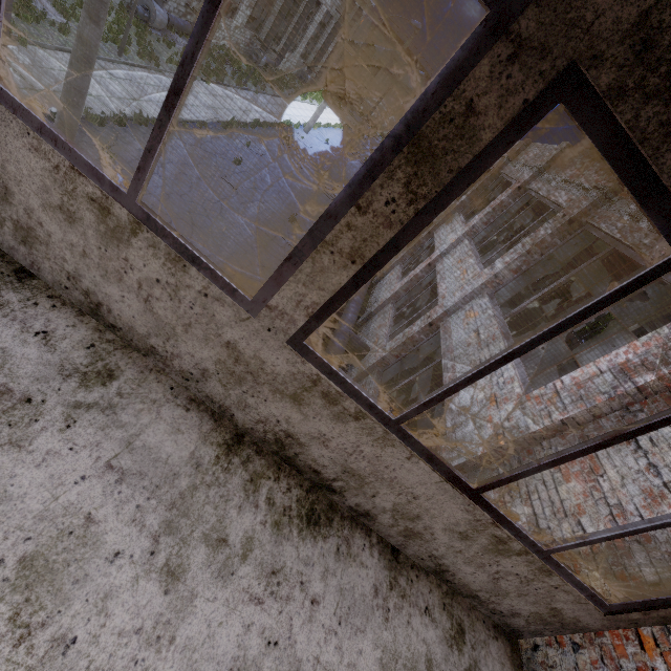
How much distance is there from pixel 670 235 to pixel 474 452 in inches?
148

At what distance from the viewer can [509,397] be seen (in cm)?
484

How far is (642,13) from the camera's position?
918 mm

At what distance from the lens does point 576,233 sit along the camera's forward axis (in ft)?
21.8

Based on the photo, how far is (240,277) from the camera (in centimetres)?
1094

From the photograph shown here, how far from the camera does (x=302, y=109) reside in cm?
3198

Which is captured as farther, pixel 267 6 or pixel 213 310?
pixel 267 6

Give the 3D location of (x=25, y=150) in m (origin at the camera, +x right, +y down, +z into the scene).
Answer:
(-1.44, -0.86, 1.56)

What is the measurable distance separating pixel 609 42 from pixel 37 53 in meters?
16.3

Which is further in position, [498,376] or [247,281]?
[247,281]

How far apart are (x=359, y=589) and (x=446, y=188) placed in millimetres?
2374

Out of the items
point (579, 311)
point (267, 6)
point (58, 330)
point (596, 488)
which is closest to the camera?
point (579, 311)

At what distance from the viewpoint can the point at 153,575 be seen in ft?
5.01

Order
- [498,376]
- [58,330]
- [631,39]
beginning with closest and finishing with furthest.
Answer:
[631,39]
[58,330]
[498,376]

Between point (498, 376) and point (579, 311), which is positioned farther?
point (498, 376)

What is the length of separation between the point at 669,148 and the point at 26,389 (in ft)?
8.94

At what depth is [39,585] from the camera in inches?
50.8

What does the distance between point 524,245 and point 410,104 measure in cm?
6910

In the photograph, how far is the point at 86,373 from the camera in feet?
6.00

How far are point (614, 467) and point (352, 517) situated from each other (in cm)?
263

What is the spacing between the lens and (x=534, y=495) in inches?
141

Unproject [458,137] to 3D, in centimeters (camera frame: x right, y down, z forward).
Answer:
(42, -68, 116)

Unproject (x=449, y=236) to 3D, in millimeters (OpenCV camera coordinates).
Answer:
(4493, -3913, 13250)
